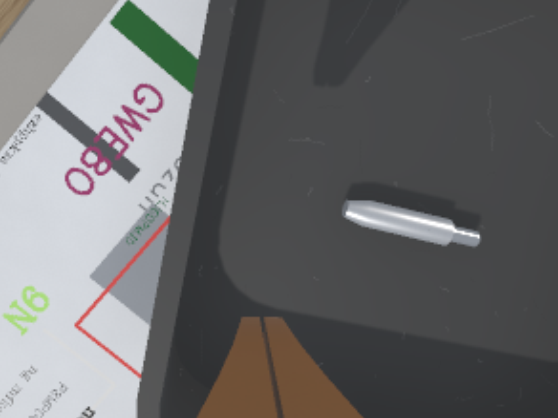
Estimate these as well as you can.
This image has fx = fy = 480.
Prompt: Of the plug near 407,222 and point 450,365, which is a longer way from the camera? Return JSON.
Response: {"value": "point 450,365"}

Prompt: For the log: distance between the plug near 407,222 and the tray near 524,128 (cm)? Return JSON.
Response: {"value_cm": 5.2}

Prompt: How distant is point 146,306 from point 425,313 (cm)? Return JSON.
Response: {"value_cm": 10.4}

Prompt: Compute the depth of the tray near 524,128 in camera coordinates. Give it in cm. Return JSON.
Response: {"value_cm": 17.9}

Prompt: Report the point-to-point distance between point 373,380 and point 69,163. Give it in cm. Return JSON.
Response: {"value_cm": 14.0}

